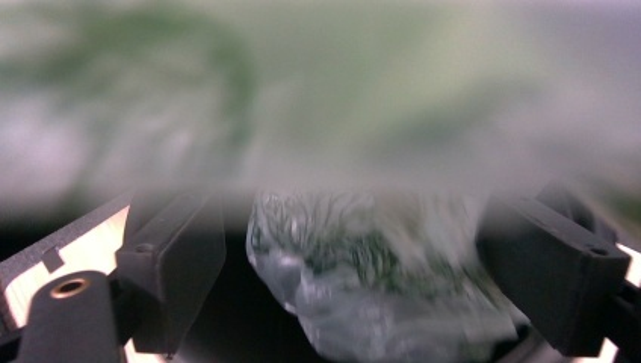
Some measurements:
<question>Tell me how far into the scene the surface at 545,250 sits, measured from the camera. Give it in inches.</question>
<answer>3.1</answer>
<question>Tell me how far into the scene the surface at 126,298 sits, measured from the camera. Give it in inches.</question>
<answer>2.6</answer>
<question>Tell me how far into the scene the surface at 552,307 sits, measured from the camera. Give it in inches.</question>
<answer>3.1</answer>
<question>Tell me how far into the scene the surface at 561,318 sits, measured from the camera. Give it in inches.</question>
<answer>3.0</answer>
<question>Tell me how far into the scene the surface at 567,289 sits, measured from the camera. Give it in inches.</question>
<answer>2.9</answer>
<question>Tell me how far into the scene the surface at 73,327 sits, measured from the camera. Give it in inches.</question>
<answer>2.2</answer>
